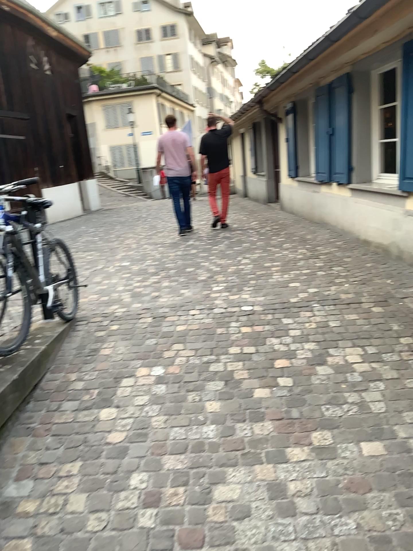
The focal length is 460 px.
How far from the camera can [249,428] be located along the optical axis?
2219 millimetres

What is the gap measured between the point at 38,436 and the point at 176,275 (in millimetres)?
2630

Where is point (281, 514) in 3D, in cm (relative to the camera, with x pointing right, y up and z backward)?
(28, -90, -172)

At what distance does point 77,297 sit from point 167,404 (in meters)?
1.33

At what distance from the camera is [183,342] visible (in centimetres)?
316

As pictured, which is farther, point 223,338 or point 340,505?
point 223,338

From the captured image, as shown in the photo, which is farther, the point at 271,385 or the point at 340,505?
the point at 271,385

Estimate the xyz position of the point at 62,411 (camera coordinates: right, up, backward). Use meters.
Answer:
(-0.79, -0.74, -2.49)

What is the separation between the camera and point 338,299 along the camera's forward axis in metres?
3.69

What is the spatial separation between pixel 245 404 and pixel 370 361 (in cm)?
82

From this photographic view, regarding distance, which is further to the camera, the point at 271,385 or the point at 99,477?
the point at 271,385

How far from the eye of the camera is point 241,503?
1780mm

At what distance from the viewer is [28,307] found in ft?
8.68

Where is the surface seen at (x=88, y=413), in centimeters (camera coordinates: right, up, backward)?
(-64, -74, -245)

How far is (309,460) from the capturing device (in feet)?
6.48

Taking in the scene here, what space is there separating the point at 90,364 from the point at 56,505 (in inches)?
46.9

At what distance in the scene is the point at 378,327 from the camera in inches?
122

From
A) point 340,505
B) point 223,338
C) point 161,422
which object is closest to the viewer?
point 340,505

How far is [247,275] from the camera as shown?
14.9ft

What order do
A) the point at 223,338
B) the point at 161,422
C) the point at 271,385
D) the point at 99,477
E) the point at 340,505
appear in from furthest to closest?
the point at 223,338
the point at 271,385
the point at 161,422
the point at 99,477
the point at 340,505

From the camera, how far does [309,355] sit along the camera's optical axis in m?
2.85

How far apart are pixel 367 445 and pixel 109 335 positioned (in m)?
2.00

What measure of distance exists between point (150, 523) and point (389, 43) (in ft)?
14.3
